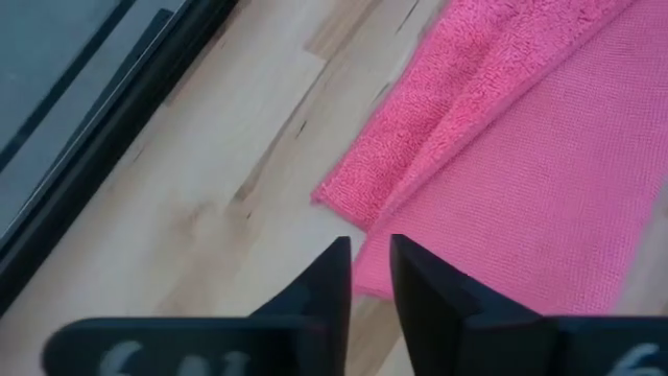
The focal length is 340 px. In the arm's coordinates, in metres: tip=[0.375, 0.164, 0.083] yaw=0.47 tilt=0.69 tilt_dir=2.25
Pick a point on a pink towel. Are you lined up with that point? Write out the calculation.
Pink towel: at (504, 163)
Going straight down, the gripper lands at: (381, 271)
Error right in the picture: about 0.071 m
Error up in the picture: about 0.058 m
Picture right, in the arm's axes = (cos(yaw), sin(yaw)) = (cos(0.47), sin(0.47)) = (0.892, 0.453)
Picture up, in the arm's axes = (-sin(yaw), cos(yaw)) = (-0.453, 0.892)
Move = error right * picture right + error up * picture up = 0.071 * (0.892, 0.453) + 0.058 * (-0.453, 0.892) = (0.037, 0.084) m
Goal = tip + move = (0.375, 0.164) + (0.037, 0.084) = (0.412, 0.248) m
Length of the move = sqrt(0.037^2 + 0.084^2) = 0.092 m
Lined up (within 0.02 m)? 0.092 >= 0.02, so no
